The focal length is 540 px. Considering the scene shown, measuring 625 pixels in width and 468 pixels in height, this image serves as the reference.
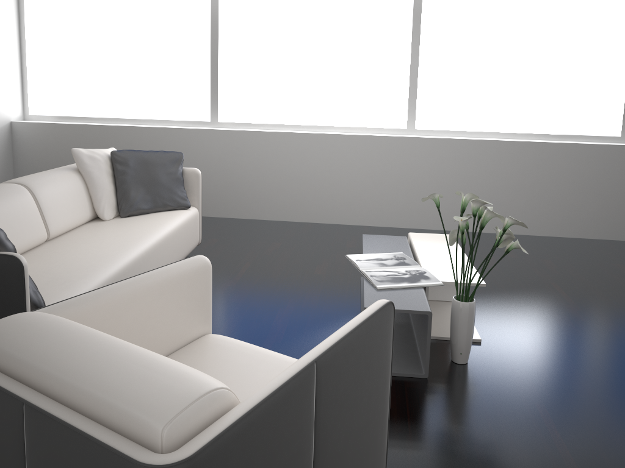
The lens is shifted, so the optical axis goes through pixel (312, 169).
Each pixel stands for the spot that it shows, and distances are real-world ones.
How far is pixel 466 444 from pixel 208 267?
113cm

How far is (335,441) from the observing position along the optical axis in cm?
132

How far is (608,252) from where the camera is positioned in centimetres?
448

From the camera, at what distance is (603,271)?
398 cm

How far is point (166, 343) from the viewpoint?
1780 mm

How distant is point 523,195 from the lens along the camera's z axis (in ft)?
16.2

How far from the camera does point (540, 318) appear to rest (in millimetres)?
3094

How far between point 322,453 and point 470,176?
4.01 meters

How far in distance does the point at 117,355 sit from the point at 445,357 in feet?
6.24

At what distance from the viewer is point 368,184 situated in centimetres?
509

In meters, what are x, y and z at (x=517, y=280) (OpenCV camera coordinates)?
(1.42, 0.77, 3.73)

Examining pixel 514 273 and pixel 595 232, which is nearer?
pixel 514 273

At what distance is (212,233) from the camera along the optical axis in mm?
4702

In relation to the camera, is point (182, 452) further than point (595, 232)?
No

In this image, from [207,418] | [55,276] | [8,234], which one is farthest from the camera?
[8,234]

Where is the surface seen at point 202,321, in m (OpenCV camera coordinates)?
(-0.39, 0.54, 1.92)

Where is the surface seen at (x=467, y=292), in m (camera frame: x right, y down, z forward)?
(0.71, 0.57, 2.48)

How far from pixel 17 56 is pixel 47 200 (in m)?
3.11

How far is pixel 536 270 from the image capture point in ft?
13.0

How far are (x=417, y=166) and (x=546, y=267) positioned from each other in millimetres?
1467

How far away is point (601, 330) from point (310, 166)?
2.85 m

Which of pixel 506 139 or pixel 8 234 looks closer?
pixel 8 234

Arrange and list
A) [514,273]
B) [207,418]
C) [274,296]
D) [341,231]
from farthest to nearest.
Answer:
[341,231], [514,273], [274,296], [207,418]
